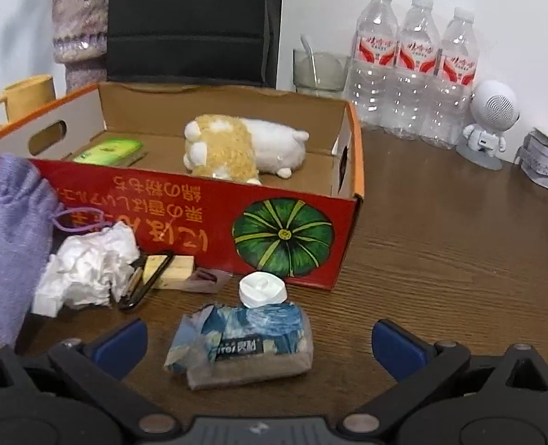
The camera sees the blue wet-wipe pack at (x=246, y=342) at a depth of 16.1 centimetres.
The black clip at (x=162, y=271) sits 20.8 centimetres from the camera.
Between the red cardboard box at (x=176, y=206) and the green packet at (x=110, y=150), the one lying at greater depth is the green packet.
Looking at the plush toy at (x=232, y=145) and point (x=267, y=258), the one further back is the plush toy at (x=232, y=145).
